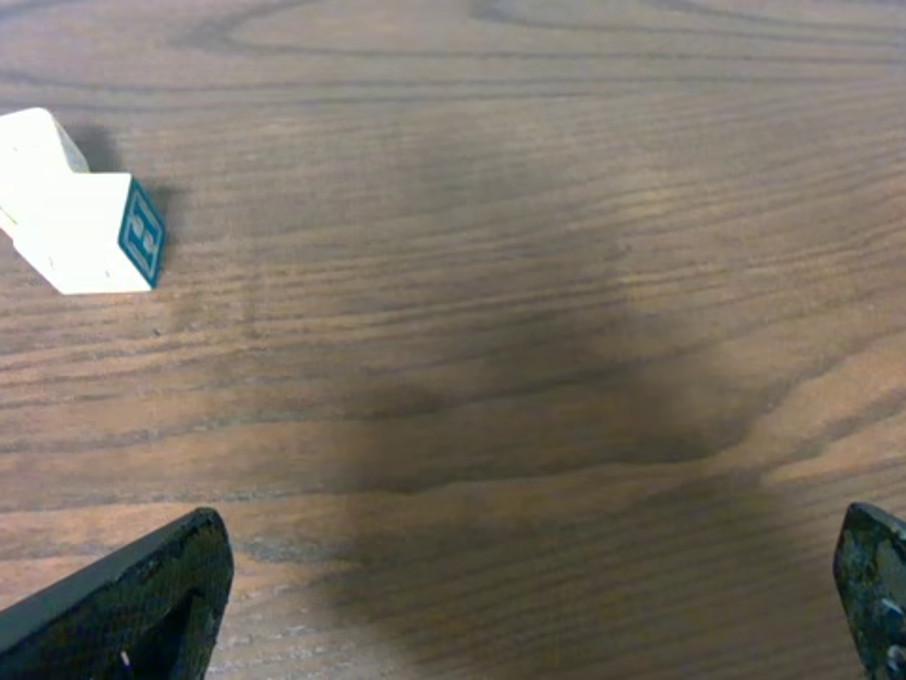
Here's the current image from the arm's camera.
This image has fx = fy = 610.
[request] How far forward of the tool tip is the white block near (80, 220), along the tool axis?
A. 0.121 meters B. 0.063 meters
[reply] A.
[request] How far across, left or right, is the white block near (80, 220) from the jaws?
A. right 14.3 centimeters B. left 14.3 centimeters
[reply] B.
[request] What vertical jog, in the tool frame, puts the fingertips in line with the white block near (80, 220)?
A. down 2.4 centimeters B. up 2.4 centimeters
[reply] B.
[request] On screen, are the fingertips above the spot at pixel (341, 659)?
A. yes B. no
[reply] A.
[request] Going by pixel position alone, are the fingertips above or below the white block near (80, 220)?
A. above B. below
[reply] B.
